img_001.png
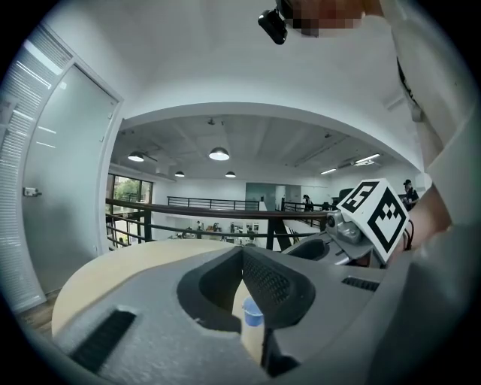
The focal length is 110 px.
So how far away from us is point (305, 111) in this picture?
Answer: ~107 centimetres
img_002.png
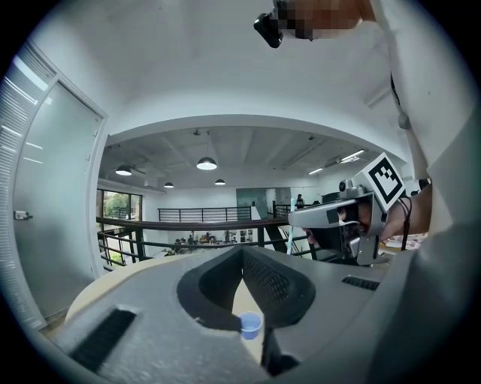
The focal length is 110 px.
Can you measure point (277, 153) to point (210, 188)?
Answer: ~418 centimetres
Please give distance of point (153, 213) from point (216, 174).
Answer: ~453 centimetres
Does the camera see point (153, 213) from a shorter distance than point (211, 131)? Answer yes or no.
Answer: No
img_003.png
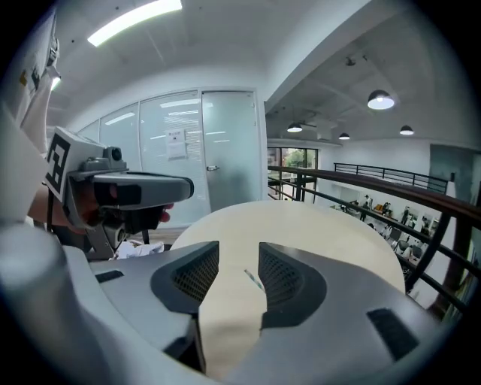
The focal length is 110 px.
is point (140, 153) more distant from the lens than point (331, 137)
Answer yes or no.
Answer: No
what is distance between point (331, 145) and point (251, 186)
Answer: ~583 centimetres
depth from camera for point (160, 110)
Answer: ~146 centimetres
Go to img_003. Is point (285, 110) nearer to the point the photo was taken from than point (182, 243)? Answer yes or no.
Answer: No
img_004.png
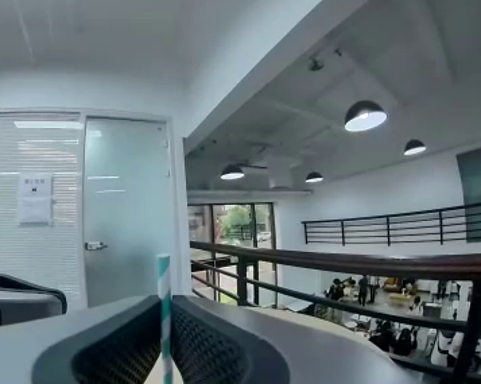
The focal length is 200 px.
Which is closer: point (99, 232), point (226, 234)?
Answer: Point (99, 232)
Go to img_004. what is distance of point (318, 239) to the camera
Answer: ~746 centimetres
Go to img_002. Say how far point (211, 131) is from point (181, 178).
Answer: ~407 centimetres
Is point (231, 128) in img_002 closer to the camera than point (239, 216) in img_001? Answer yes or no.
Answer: No
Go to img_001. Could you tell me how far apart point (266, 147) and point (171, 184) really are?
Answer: ~603 centimetres
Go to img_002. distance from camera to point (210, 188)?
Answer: ~669 centimetres
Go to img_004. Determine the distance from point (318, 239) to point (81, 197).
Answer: ~751 centimetres
